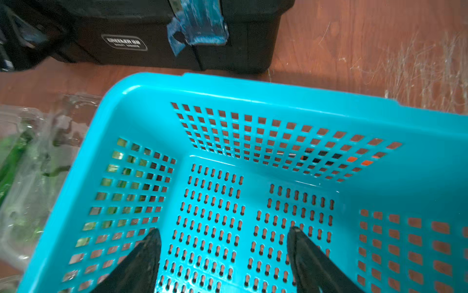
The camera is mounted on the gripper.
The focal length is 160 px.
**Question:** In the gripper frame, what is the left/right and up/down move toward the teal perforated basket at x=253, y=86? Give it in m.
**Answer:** The gripper should go 0.015 meters to the right and 0.072 meters up.

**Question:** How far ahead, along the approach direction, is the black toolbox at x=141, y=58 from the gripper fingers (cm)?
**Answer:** Something like 20.6 centimeters.

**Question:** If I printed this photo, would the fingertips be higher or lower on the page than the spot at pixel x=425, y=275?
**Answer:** The fingertips are higher in the photo.

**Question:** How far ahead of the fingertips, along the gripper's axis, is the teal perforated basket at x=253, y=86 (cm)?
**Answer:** Roughly 4.9 centimeters ahead of the tips.

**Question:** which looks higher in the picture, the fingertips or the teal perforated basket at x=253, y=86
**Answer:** The teal perforated basket at x=253, y=86 is higher in the picture.

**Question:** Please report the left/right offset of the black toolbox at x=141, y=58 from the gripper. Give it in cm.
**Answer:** Probably 13.0 centimeters to the left.

